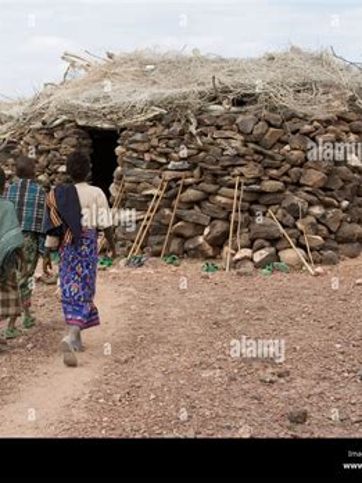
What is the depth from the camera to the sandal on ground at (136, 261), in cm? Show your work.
Edge pixels: (126, 261), (146, 261)
True size across the view ≈ 24.1 cm
Size in the image = 146 - 126 = 20 px
Focal length ≈ 700 px
Distance = focal length * true size / size in the image = 700 * 24.1 / 20 = 843.5 cm
